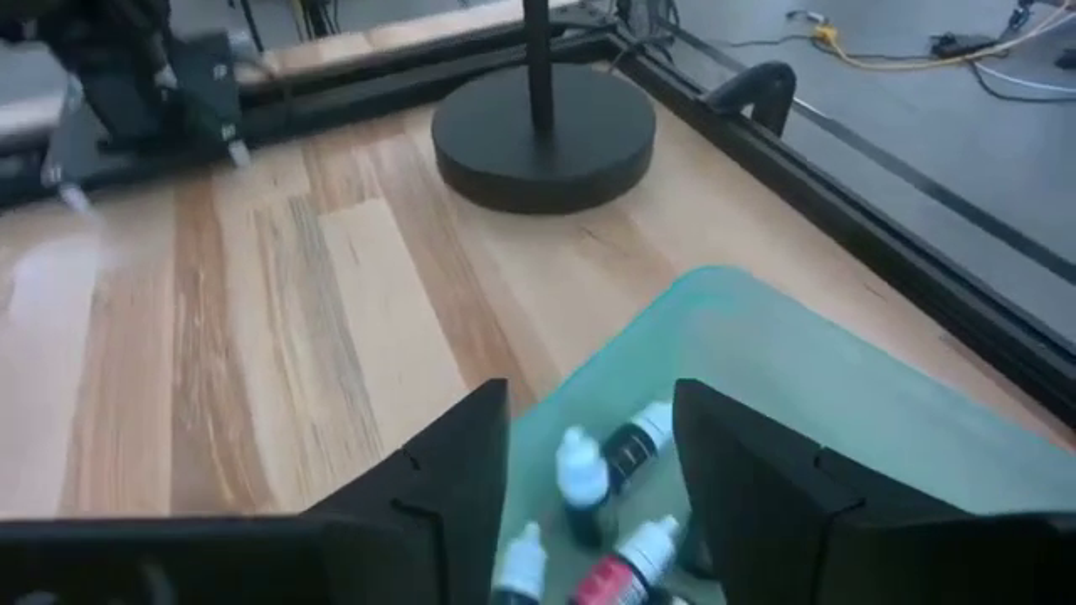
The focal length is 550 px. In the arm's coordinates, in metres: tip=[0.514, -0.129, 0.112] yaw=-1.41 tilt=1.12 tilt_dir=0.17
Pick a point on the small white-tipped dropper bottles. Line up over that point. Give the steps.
Small white-tipped dropper bottles: pixel (582, 474)
Going straight down, the gripper lands at: (577, 576)
Gap right in the image ≈ 0.002 m
Gap up in the image ≈ 0.023 m
Image right, in the arm's axes = (cos(yaw), sin(yaw)) = (cos(-1.41), sin(-1.41)) = (0.160, -0.987)
Image up, in the arm's axes = (-sin(yaw), cos(yaw)) = (0.987, 0.160)
Move = gap right × image right + gap up × image up = 0.002 × (0.160, -0.987) + 0.023 × (0.987, 0.160) = (0.023, 0.002) m
Goal = tip + move = (0.514, -0.129) + (0.023, 0.002) = (0.537, -0.127) m
Length of the move = √(0.023² + 0.002²) = 0.023 m
Lined up before the move (within 0.02 m)? 0.023 ≥ 0.02, so no
